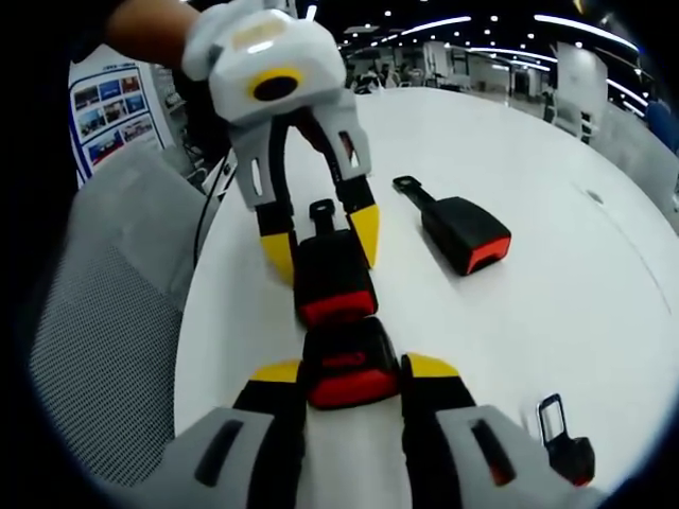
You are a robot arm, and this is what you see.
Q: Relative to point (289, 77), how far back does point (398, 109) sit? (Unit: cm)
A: In this image, point (398, 109) is behind point (289, 77) by roughly 52.3 centimeters.
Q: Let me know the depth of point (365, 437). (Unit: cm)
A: The range from the camera to point (365, 437) is 9.5 centimeters.
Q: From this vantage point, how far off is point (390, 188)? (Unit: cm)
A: The scene depth at point (390, 188) is 25.3 centimeters.
